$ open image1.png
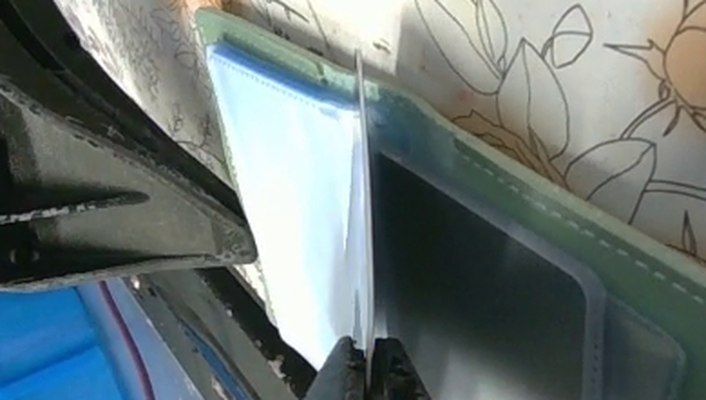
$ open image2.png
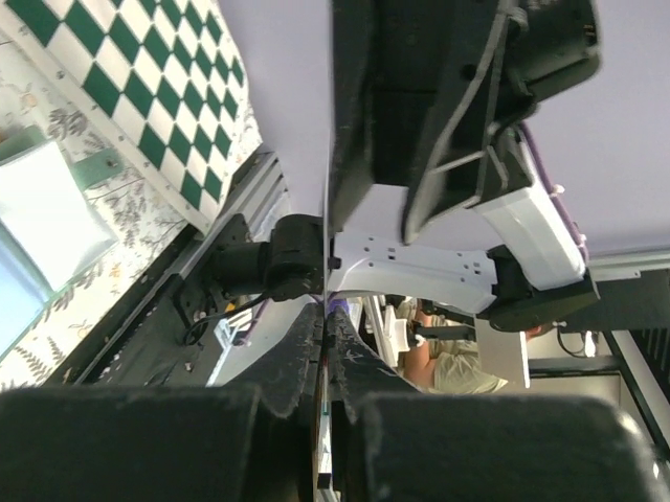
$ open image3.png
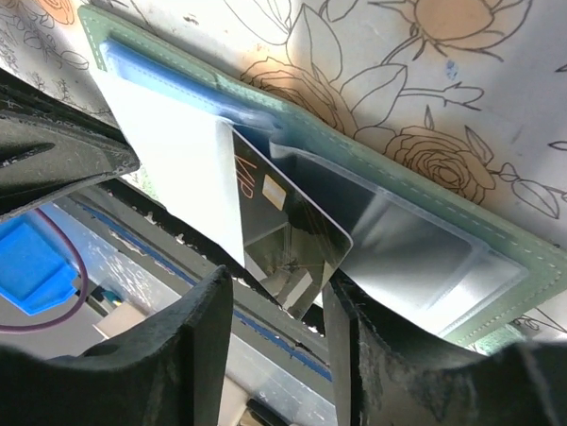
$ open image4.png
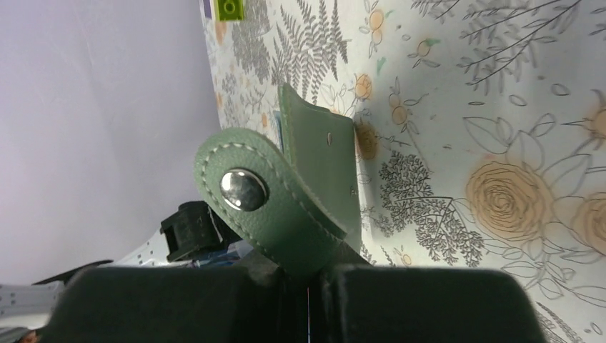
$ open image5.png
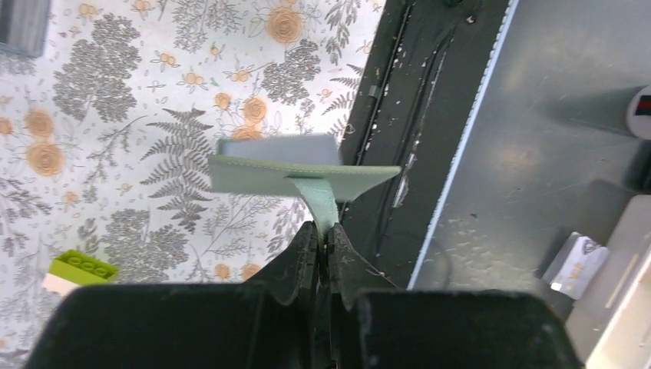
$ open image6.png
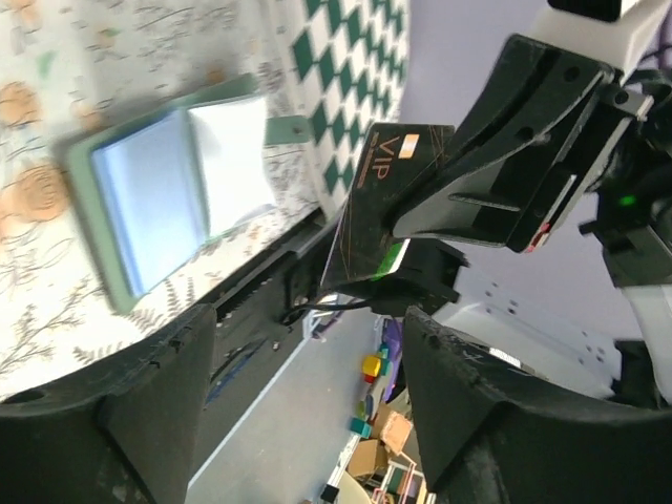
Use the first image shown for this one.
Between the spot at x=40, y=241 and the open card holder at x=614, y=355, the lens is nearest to the open card holder at x=614, y=355.
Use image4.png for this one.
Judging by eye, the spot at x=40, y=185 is 0.631m from the camera.
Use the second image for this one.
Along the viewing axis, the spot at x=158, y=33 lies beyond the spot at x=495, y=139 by 0.180m.
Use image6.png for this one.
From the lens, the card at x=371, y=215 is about 0.214m away.
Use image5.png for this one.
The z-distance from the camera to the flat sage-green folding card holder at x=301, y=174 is 0.172m.
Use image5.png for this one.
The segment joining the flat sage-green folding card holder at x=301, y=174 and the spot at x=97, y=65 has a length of 0.352m.
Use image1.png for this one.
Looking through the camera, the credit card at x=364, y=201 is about 0.152m away.
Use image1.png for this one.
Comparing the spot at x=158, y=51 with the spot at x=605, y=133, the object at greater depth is the spot at x=158, y=51.
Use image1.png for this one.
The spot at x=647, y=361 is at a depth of 0.107m.
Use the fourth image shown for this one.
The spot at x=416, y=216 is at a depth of 0.201m.
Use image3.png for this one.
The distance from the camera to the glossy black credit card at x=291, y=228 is 0.133m.
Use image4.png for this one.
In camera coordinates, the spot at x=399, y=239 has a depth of 0.223m.
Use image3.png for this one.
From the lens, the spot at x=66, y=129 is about 0.166m away.
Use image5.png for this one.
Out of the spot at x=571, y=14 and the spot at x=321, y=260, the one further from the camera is the spot at x=571, y=14.
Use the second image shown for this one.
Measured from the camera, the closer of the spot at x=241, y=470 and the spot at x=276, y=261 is the spot at x=241, y=470.
